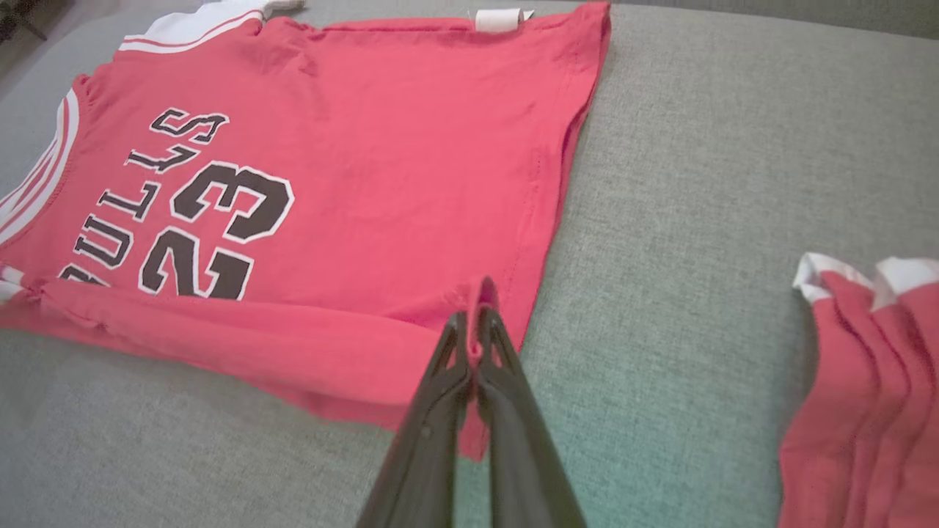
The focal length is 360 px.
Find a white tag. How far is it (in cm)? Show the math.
Position in the image: (497, 20)
Opposite edges: (475, 21), (526, 19)
Apparent span = sqrt((526 - 475)^2 + (21 - 19)^2) = 51 px
Real span ≈ 3.1 cm
Distance from the camera = focal length * real span / apparent span = 360 * 3.1 / 51 = 21.9 cm
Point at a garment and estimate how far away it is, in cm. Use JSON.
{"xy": [291, 180], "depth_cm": 19.8}
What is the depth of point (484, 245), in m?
0.162
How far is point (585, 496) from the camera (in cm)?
12.7
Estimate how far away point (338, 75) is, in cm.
23.0
